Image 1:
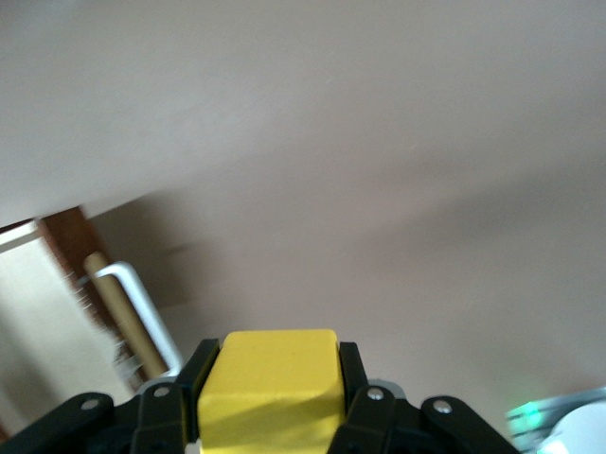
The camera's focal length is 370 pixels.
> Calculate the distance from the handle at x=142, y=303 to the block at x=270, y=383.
39.1 cm
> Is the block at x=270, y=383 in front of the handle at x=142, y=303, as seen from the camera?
yes
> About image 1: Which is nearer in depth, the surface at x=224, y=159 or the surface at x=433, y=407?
the surface at x=433, y=407
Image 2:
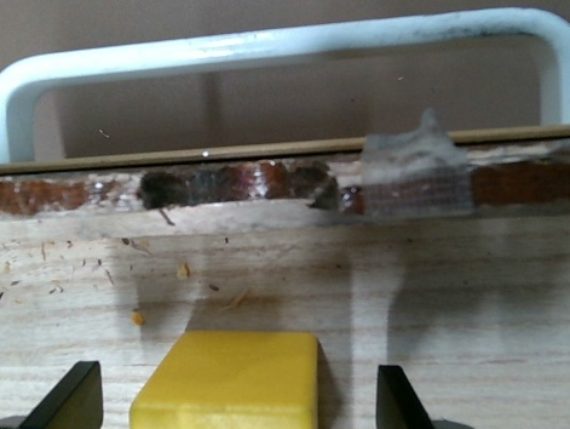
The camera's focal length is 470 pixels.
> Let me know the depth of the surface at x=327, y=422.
17.4 cm
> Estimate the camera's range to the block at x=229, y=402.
12.6 cm
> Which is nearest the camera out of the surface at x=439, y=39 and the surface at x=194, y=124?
the surface at x=439, y=39
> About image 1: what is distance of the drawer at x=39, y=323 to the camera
48.3 cm
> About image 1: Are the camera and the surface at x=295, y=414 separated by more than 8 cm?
yes
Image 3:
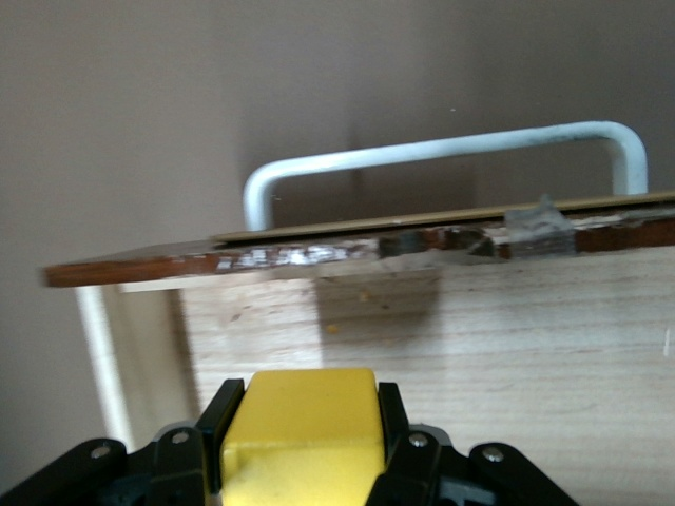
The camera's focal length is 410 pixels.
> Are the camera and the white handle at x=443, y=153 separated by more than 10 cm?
yes
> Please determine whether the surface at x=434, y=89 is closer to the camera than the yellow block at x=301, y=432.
no
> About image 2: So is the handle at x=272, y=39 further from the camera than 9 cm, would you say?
yes
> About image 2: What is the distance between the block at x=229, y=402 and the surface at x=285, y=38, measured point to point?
9.9 cm
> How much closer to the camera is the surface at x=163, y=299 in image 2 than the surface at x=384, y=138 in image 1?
32.7 cm
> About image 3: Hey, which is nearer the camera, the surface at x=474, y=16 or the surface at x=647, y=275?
the surface at x=647, y=275
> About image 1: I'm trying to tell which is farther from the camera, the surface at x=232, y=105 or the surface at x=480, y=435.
the surface at x=232, y=105
